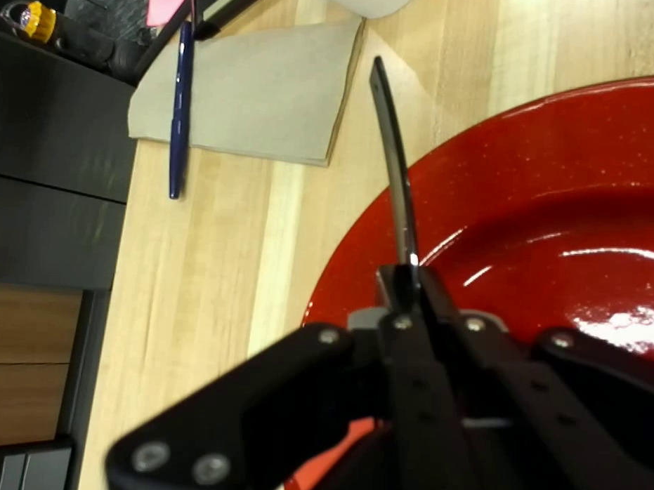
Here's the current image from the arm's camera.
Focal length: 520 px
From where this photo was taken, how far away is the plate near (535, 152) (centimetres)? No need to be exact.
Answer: 19 cm
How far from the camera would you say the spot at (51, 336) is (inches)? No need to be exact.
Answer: 88 in
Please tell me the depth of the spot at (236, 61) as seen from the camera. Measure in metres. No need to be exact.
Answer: 0.35 m
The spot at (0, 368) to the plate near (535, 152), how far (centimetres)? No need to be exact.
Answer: 244 cm
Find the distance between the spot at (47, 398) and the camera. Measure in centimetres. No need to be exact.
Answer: 225 cm
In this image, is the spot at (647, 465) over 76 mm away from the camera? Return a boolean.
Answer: true
